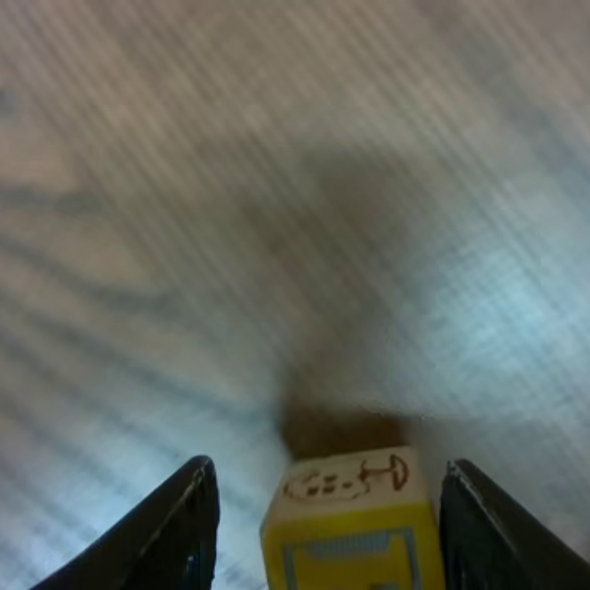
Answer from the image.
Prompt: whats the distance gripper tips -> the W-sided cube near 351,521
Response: I'd put it at 0.9 centimetres.

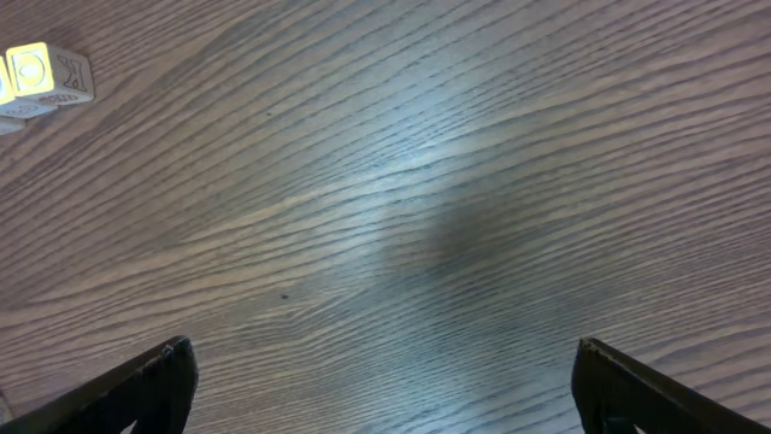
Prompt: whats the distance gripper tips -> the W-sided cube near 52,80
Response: I'd put it at 28.0 centimetres.

